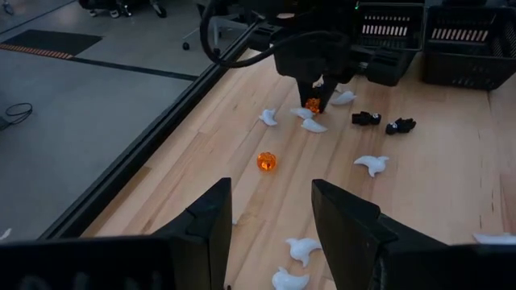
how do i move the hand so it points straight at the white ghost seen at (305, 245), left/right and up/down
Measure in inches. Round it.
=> 1 to the right, 4 down
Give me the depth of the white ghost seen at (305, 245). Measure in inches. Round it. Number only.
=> 9
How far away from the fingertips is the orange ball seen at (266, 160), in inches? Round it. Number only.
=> 8
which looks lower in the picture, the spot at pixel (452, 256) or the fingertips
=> the spot at pixel (452, 256)
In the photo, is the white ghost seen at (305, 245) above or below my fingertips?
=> below
